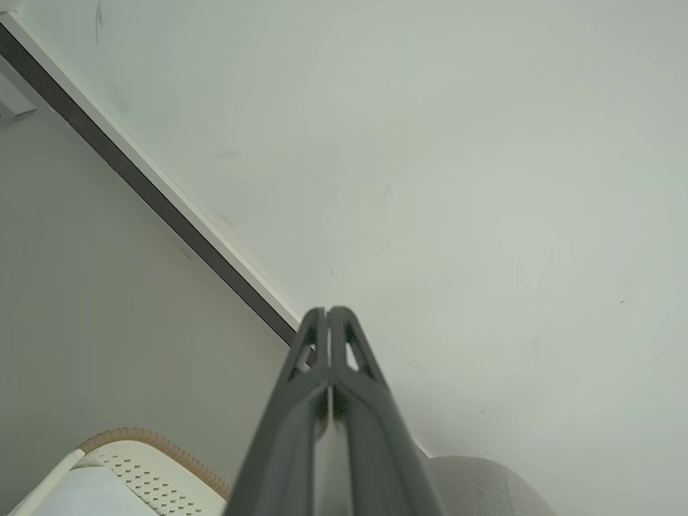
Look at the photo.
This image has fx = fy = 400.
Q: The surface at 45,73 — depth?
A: Roughly 0.617 m from the viewpoint.
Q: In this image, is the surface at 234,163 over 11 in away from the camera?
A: yes
